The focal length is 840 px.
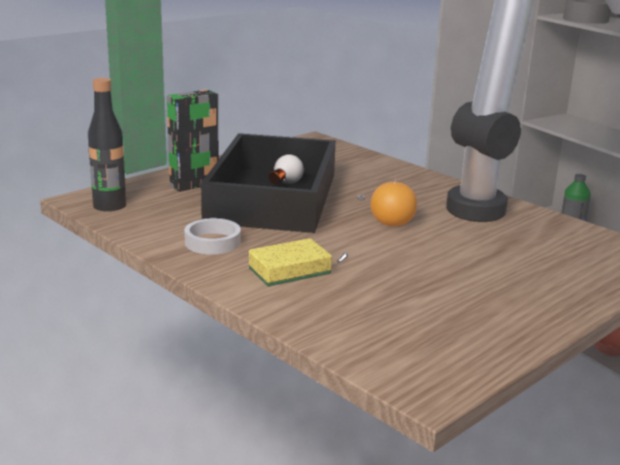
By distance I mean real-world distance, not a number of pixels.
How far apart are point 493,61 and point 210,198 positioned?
537 millimetres

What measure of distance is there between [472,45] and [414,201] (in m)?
0.827

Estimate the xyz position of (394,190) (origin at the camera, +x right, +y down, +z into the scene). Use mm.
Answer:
(146, -73, 1453)

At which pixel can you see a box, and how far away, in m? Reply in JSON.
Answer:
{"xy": [192, 137], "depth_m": 1.581}

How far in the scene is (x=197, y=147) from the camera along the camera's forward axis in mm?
1596

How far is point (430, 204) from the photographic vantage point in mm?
1591

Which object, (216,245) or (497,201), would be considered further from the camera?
(497,201)

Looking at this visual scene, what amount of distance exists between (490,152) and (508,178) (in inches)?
35.56

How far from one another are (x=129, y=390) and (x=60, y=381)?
0.178 m

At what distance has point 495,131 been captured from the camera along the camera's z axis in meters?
1.453

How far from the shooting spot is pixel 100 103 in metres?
1.442

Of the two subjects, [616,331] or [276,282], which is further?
[616,331]

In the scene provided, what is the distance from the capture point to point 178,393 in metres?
2.036

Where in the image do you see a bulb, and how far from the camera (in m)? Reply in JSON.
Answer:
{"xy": [287, 170], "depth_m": 1.620}

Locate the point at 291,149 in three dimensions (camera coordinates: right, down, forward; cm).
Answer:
(-3.8, -16.7, 170.1)

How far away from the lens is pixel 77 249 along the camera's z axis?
9.053 ft

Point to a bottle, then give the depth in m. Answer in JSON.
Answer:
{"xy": [106, 151], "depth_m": 1.462}

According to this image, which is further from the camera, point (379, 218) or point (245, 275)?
point (379, 218)

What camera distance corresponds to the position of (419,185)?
168.6 cm

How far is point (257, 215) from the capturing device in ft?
4.761
